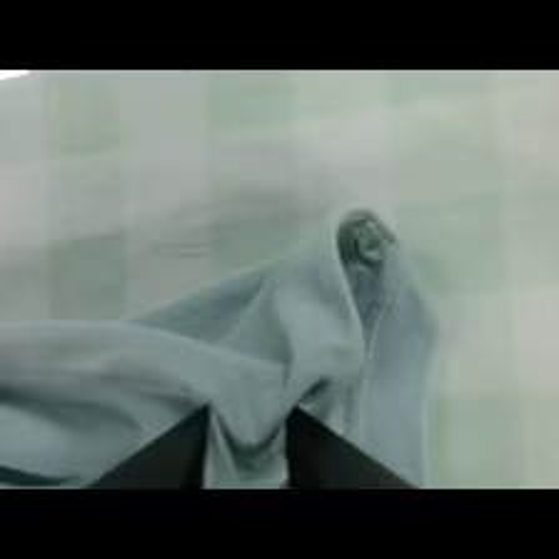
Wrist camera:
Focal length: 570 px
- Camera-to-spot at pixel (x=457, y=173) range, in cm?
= 22.3
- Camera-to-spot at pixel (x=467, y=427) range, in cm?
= 21.6
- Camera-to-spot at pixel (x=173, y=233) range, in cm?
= 25.0
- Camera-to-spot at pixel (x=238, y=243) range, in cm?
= 24.2
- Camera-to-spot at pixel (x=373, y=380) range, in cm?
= 21.6
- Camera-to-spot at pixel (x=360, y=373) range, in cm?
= 21.4
